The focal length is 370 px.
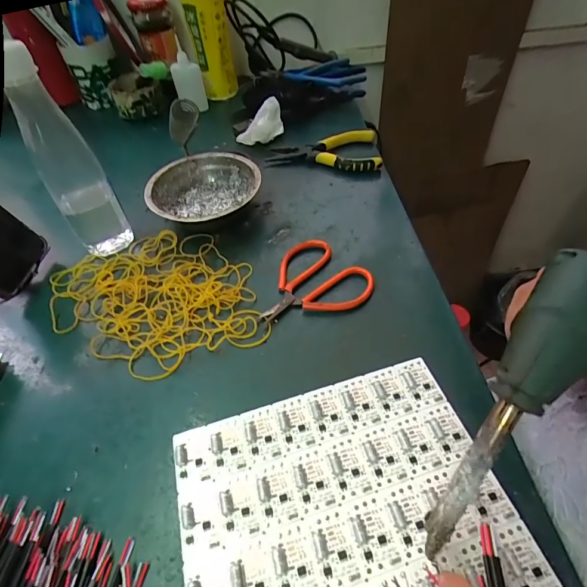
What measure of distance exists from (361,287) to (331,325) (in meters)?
0.055

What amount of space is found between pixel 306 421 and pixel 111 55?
0.647 m

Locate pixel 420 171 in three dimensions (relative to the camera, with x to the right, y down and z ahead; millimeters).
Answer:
(265, -254, 764)

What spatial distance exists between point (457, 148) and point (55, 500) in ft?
2.648

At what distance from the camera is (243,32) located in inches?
22.40

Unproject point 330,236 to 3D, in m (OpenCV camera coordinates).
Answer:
(0.041, -0.062, 0.399)

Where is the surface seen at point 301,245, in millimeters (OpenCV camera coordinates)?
(8, -50, 382)

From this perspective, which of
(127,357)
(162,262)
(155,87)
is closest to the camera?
(127,357)

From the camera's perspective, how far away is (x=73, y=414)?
28.8cm

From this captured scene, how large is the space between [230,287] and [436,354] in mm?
196

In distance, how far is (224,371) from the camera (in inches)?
12.05

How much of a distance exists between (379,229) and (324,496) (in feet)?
0.877

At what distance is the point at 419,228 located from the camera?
33.69 inches

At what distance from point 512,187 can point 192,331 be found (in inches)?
30.94

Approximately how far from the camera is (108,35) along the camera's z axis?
574 mm

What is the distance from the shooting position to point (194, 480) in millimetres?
253

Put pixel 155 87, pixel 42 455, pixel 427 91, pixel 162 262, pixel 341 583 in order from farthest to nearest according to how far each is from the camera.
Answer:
pixel 427 91, pixel 155 87, pixel 162 262, pixel 42 455, pixel 341 583

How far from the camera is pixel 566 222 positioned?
891 mm

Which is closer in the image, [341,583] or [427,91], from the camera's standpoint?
[341,583]

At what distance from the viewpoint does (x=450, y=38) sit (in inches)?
20.52

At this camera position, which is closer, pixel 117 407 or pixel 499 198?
pixel 117 407

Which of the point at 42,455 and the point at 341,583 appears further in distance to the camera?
the point at 42,455

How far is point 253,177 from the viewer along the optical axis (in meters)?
0.422
